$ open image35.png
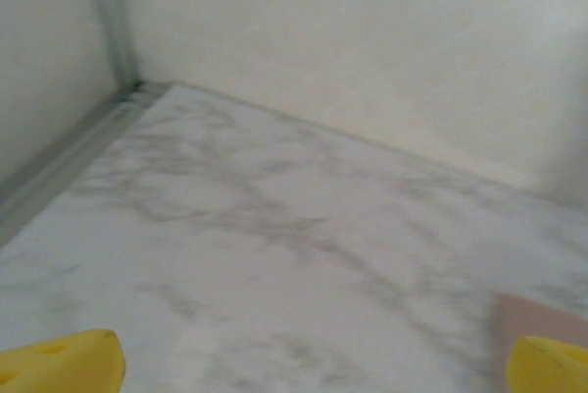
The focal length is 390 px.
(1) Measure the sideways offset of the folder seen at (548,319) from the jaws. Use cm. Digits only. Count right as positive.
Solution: +25.4
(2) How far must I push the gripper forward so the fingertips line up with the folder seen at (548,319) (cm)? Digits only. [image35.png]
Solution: 25.3
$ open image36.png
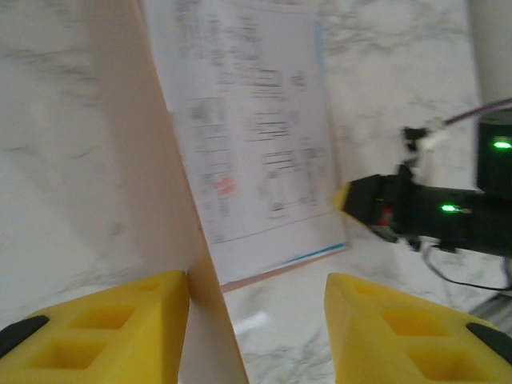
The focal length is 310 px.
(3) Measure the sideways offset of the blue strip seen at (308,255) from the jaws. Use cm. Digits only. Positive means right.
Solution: +6.0
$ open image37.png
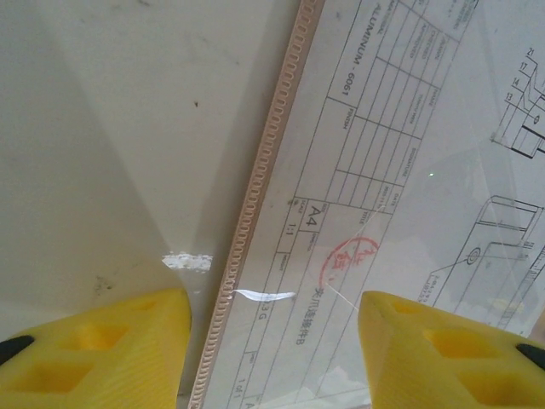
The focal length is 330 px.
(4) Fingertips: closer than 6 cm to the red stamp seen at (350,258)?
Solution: Yes
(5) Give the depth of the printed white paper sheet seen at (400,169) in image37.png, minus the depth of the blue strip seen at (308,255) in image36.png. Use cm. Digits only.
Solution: -27.2
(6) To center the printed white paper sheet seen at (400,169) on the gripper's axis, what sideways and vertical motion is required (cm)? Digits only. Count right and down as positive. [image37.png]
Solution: +4.0, -3.0
